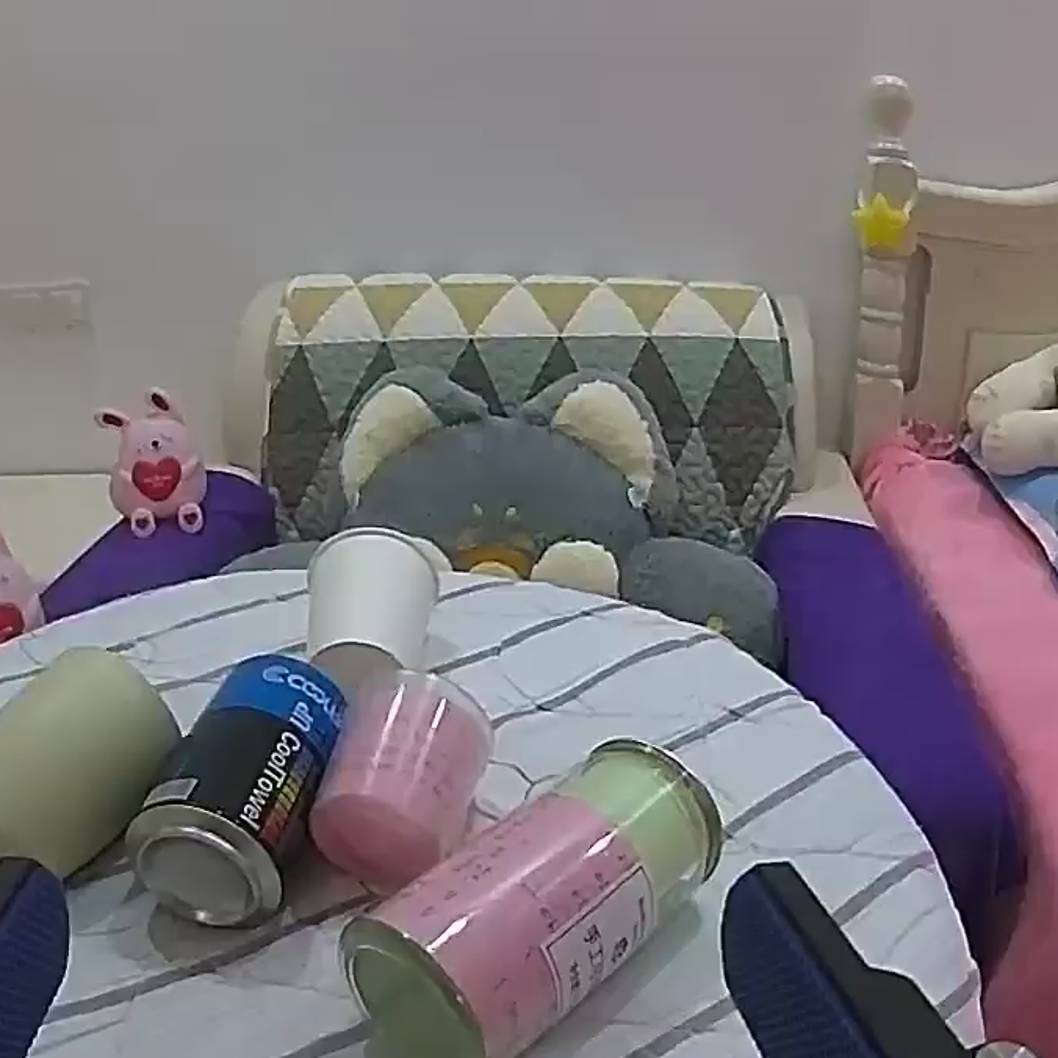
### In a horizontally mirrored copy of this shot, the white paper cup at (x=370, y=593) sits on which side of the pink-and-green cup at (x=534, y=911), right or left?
Right

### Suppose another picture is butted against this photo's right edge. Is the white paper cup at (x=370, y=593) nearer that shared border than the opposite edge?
No

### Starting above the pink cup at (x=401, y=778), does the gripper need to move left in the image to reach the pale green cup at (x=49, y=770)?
Yes

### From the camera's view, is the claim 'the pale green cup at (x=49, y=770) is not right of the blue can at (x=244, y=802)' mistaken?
No

